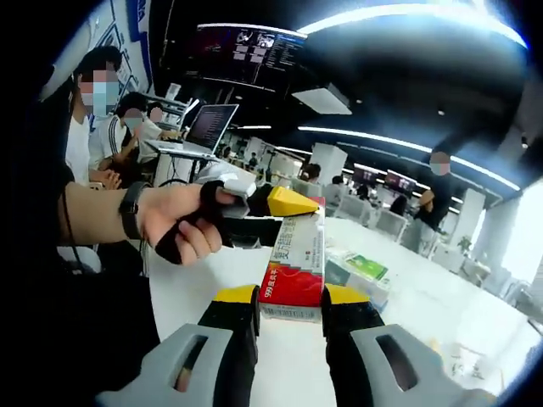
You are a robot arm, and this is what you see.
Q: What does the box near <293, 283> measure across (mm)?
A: It's about 39 mm across.
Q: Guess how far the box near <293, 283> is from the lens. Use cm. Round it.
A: The camera is 11 cm from the box near <293, 283>.
